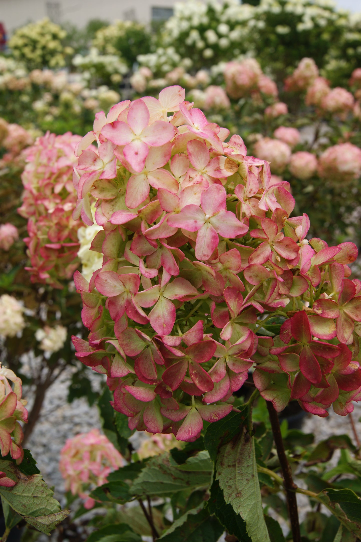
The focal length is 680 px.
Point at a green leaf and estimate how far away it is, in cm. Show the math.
Location: (167, 478)
Opposite edges: (133, 482), (210, 476)
Apparent size = sqrt((210 - 133)^2 + (482 - 476)^2) = 77 px
True size ≈ 7.1 cm
Distance from the camera = focal length * true size / apparent size = 680 * 7.1 / 77 = 62.7 cm
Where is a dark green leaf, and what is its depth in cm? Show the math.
Location: (243, 483)
Opposite edges: (232, 439), (257, 541)
Apparent size = sqrt((257 - 232)^2 + (541 - 439)^2) = 105 px
True size ≈ 7.9 cm
Distance from the camera = focal length * true size / apparent size = 680 * 7.9 / 105 = 51.2 cm
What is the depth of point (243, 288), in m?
0.471
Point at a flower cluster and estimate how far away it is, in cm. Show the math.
Location: (50, 208)
Opposite edges: (49, 133), (52, 285)
Apparent size = sqrt((52 - 49)^2 + (285 - 133)^2) = 152 px
True size ≈ 16.9 cm
Distance from the camera = focal length * true size / apparent size = 680 * 16.9 / 152 = 75.6 cm
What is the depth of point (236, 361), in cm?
46.9
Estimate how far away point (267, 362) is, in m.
0.485
